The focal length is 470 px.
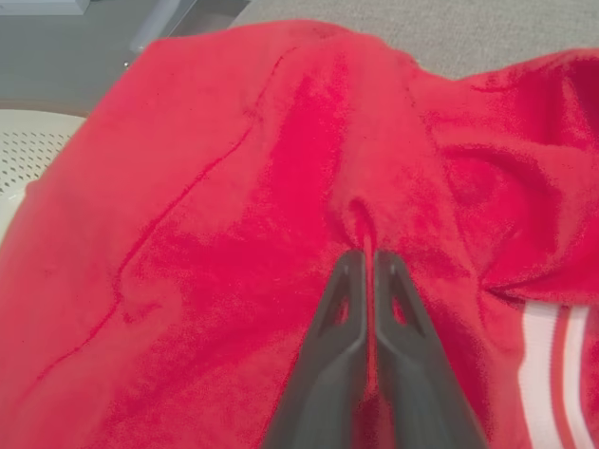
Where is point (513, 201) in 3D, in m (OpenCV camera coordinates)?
(0.060, -0.006, 0.126)

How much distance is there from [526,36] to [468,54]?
37mm

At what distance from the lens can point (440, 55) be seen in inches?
9.09

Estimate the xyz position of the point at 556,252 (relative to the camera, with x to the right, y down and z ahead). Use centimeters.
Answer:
(6.8, 0.8, 11.6)

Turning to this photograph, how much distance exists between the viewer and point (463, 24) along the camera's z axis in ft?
0.797

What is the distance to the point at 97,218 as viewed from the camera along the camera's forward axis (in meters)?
0.146

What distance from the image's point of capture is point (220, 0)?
72.0 centimetres

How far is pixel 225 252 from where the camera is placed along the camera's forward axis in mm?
133

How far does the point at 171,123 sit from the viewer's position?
0.154 meters

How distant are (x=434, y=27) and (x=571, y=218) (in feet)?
0.549

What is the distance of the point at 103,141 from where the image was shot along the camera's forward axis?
0.157m

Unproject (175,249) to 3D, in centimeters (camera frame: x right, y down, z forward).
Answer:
(-3.3, 0.7, 13.6)

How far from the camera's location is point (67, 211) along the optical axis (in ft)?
0.502

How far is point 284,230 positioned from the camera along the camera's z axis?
5.22 inches
